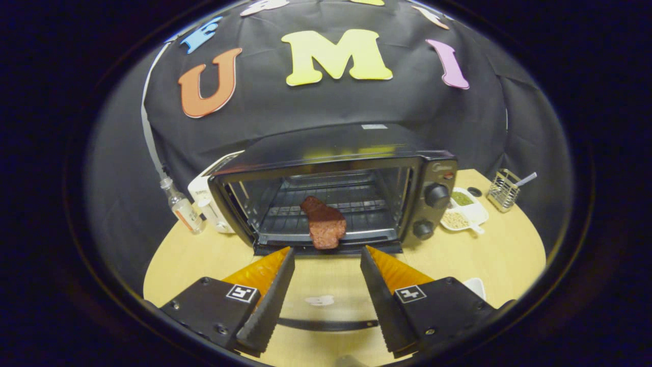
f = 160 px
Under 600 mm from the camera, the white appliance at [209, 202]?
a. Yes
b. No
a.
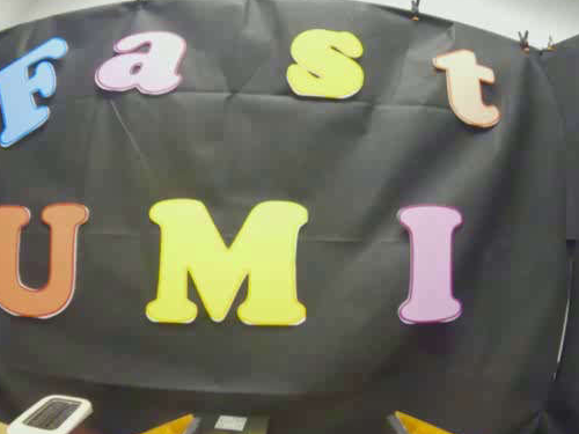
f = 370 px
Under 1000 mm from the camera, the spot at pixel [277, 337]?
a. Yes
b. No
a.
